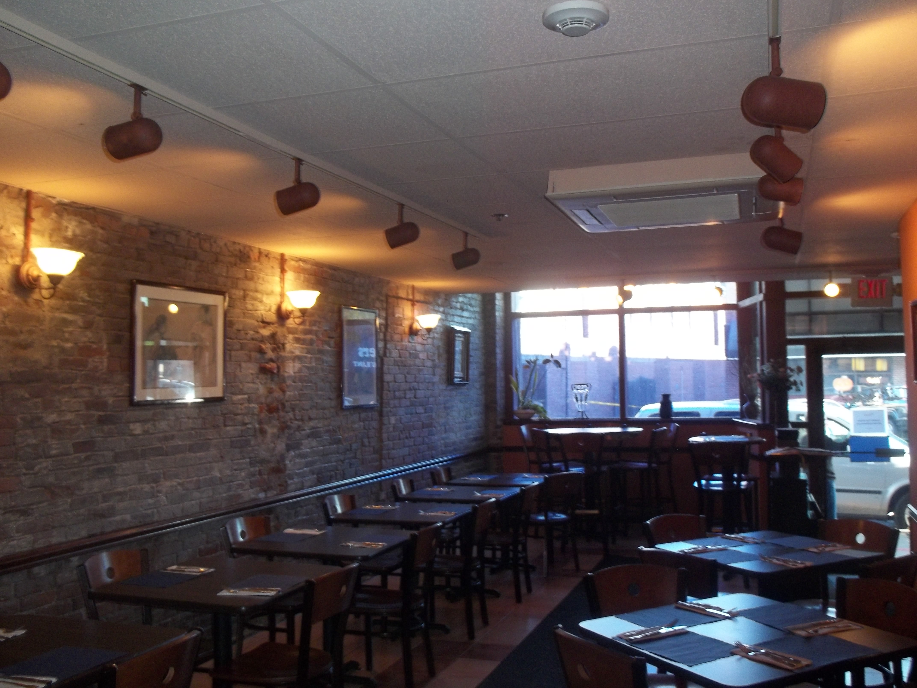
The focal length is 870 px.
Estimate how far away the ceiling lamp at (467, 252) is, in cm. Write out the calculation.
Edge pixels: (463, 232), (479, 259)
Real span ≈ 17.9 cm
Span in the image = √((479 − 463)² + (259 − 232)²) = 31 px
Distance from the camera = focal length × real span / span in the image = 870 × 17.9 / 31 = 502.4 cm
